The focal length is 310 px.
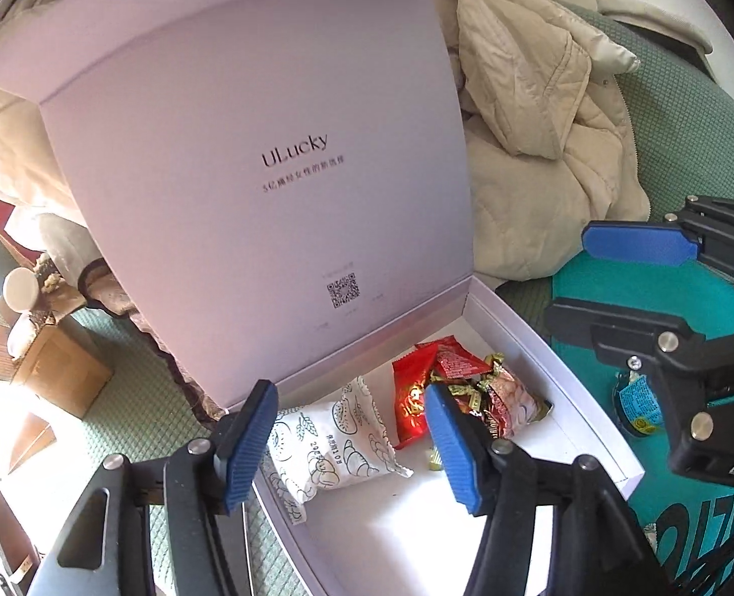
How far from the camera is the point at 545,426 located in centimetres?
19.9

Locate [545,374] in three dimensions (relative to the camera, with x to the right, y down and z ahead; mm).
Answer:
(132, 55, 196)

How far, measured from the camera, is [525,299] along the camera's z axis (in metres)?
0.281

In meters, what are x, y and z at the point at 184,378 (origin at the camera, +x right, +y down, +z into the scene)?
(-0.166, 0.074, 0.241)

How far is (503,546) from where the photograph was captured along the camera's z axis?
0.130 feet

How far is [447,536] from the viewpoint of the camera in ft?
0.529

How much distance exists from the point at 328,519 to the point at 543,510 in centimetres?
15.8

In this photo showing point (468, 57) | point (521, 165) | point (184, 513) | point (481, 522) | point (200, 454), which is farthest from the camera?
point (521, 165)

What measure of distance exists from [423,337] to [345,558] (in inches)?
7.31

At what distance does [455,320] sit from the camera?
26.9cm

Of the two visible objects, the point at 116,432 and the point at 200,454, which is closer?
the point at 200,454

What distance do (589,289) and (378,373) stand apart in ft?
0.824

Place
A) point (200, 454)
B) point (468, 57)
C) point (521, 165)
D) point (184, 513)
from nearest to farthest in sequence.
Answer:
1. point (184, 513)
2. point (200, 454)
3. point (468, 57)
4. point (521, 165)

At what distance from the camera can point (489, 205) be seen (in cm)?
26.0

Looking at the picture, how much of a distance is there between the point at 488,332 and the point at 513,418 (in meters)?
0.081

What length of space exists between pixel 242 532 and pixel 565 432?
0.840 ft

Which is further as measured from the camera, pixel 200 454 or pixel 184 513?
pixel 200 454

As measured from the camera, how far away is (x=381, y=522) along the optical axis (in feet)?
0.564

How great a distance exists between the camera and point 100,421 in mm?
215

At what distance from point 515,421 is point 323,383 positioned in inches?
5.61

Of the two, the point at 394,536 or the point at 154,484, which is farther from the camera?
the point at 394,536

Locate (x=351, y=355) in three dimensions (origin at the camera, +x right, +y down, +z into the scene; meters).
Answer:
(-0.011, 0.041, 0.219)

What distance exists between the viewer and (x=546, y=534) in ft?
0.483
